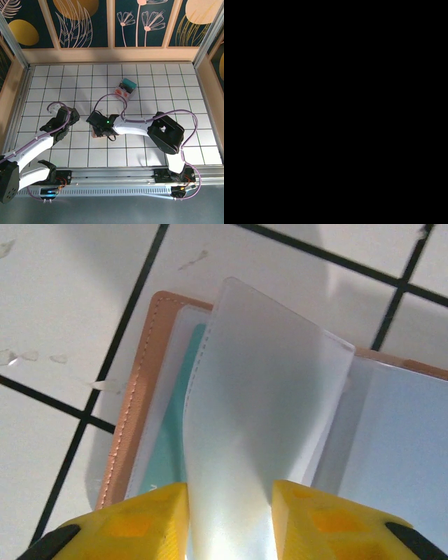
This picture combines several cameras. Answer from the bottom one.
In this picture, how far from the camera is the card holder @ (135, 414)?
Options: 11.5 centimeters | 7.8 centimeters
11.5 centimeters
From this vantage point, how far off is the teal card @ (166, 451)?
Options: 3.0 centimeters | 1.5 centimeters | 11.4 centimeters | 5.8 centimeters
11.4 centimeters
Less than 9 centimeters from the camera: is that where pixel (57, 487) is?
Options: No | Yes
No
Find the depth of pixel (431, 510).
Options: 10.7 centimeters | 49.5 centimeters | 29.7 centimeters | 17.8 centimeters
10.7 centimeters
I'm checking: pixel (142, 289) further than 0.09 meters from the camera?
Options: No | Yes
Yes
